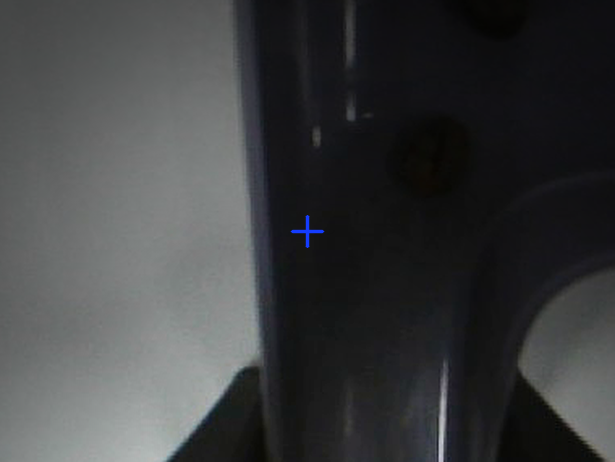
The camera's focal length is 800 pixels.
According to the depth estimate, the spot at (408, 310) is 11.7 centimetres from the camera.
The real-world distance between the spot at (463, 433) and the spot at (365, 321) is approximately 2.4 centimetres.
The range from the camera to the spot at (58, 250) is 12.1 centimetres.
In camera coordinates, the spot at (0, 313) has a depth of 12.6 centimetres.
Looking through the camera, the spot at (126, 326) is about 12.5 centimetres away.
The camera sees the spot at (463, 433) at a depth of 12.2 centimetres.
